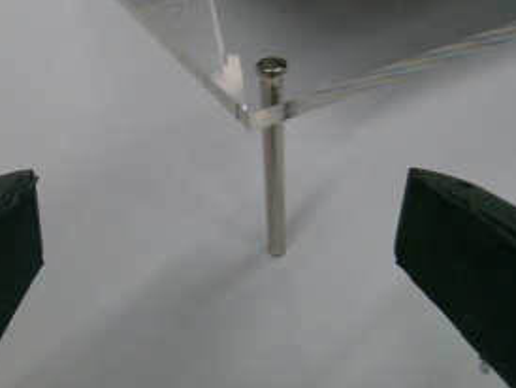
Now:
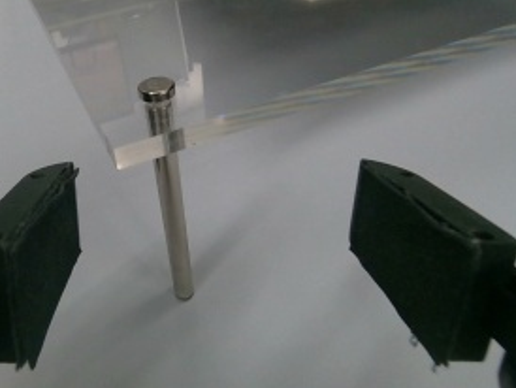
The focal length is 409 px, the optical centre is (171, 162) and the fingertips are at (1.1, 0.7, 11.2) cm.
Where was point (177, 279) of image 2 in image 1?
[272, 237]
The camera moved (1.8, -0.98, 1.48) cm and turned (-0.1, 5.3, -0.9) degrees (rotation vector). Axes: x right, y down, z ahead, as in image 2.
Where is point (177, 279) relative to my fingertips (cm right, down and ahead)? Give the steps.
Same point in image 1: (272, 237)
Lens distortion: small
Corrected for the turn = (272, 237) rotated by (0.1, -5.3, 0.9) degrees = (231, 236)
Parallax in x = 231 − 177 = 54 px
Pixels from centre = 231 − 171 = 60 px
Depth = (focal length × move right − pixels from centre × move ahead) ÷ parallax = (409 × 1.8 − 60 × 1.48) ÷ 54 = (736.2 − 88.8) ÷ 54 = 647.4 ÷ 54 = 12.0 cm
Right of the camera = (x − centre x) × depth ÷ focal length = (177 − 171) × 12.0 ÷ 409 = 0.2 cm
Down from the camera = (y − centre y) × depth ÷ focal length = (279 − 162) × 12.0 ÷ 409 = 3.4 cm
Offset = (right, down, depth) − fingertips = (0.2, 3.4, 12.0) − (1.1, 0.7, 11.2) = (-0.9, 2.7, 0.8) cm
Between the fingers? no
